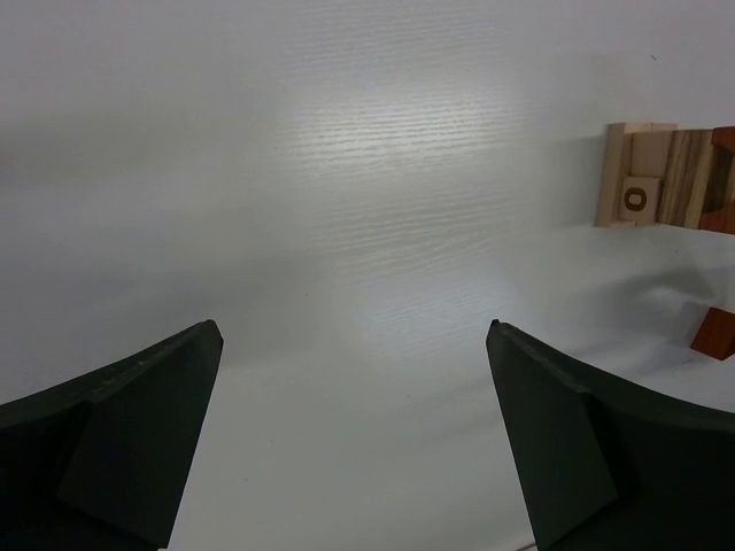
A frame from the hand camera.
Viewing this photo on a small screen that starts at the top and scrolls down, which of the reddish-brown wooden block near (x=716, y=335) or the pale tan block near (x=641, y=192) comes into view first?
The pale tan block
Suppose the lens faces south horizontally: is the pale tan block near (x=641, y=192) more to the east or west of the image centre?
West
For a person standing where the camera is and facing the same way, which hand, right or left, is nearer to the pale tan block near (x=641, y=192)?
Right
